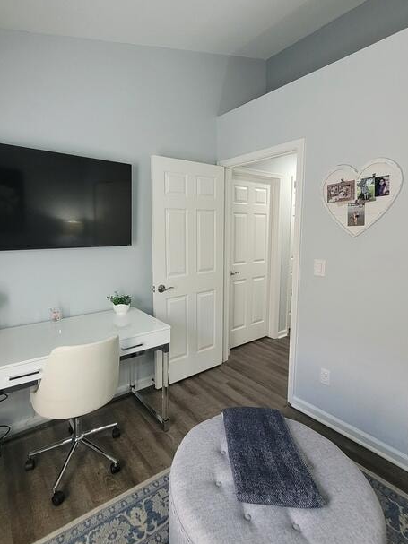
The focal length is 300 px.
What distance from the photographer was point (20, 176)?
184cm

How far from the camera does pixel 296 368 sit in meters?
2.49

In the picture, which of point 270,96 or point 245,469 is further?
point 270,96

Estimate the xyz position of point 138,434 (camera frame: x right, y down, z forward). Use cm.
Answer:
(-48, 116, 212)

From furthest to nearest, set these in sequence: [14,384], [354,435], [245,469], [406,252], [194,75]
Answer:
[194,75], [354,435], [406,252], [14,384], [245,469]

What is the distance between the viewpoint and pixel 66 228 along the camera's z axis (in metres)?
2.09

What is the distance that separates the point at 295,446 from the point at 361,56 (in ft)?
7.37

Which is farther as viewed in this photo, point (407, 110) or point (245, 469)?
point (407, 110)

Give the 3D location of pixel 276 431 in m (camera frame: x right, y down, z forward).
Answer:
(0.32, 0.73, 1.41)

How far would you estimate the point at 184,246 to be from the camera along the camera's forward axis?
2.71 metres

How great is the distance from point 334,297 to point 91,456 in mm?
1963

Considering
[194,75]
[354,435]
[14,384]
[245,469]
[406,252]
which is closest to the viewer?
[245,469]

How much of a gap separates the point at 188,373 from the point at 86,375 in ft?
4.96

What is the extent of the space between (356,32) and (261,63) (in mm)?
1006

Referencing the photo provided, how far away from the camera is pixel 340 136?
205 cm

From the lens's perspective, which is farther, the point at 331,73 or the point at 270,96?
the point at 270,96

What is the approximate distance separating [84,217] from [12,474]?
5.62ft

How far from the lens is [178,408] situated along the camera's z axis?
2444mm

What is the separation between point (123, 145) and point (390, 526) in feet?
9.51

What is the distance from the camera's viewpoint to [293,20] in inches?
97.8

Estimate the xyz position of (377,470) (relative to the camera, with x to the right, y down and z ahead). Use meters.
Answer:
(1.05, 1.20, 1.93)

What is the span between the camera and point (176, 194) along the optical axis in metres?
2.59

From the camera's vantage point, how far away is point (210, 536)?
0.99 meters
